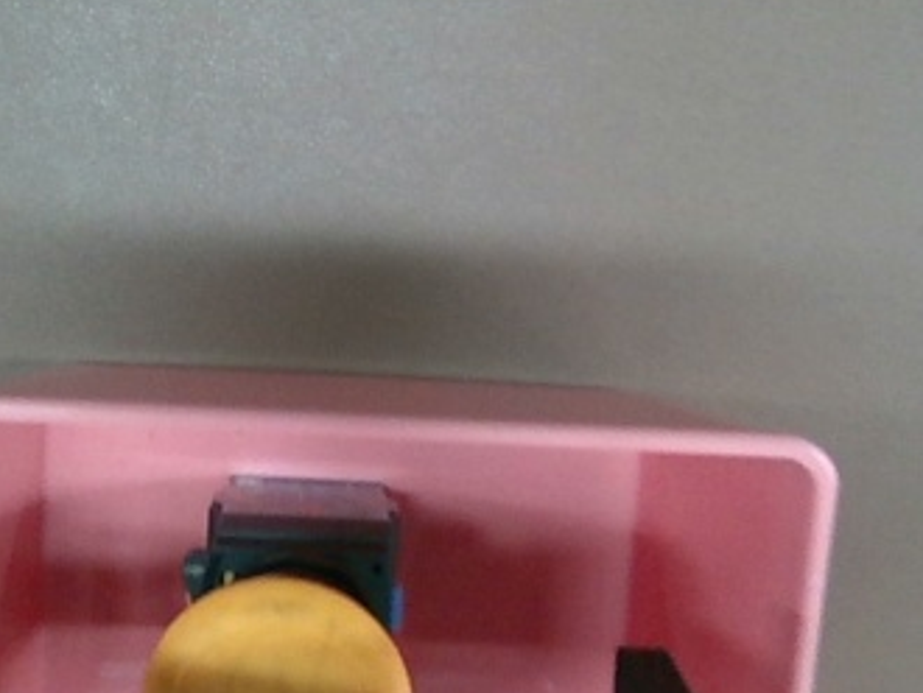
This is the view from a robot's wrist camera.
Carrying the pink bin at (x=583, y=521) to the yellow button means a horizontal move to the left in the frame.
Against the yellow button, in depth from the camera, the pink bin at (x=583, y=521) is farther.
